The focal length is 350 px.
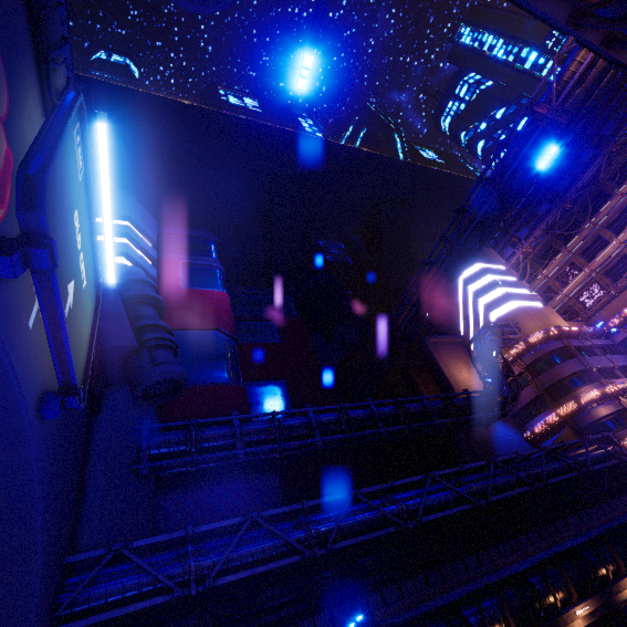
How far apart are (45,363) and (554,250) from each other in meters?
67.4

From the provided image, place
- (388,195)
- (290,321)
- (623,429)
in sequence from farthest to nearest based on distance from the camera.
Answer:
(388,195), (290,321), (623,429)

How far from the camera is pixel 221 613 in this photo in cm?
1389

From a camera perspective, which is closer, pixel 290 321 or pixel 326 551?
pixel 326 551

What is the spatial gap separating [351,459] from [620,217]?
50681 millimetres

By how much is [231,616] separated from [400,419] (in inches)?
646

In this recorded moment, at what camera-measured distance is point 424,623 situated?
15695mm

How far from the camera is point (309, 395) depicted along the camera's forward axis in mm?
37254

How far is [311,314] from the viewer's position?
5309cm

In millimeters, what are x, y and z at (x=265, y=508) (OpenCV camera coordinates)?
(-2683, 11076, 20331)

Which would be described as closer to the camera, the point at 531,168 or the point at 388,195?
the point at 531,168

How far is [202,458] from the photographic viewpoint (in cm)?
1977

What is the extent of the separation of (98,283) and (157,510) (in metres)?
12.2

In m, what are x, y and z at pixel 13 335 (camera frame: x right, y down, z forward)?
(-6.23, 0.46, 7.55)

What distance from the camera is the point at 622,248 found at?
47.7m

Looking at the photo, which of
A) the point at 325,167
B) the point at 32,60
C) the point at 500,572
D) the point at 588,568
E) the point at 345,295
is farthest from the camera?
the point at 325,167

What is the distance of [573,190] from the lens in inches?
1898

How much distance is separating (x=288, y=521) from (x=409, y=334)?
2174 cm

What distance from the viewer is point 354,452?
46802 millimetres

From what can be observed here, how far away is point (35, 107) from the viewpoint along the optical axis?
27.9 ft

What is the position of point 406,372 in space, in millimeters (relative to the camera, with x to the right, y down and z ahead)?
(12545, 7862, 47331)

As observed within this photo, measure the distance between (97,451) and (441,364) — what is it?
119ft

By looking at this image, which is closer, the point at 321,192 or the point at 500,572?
the point at 500,572
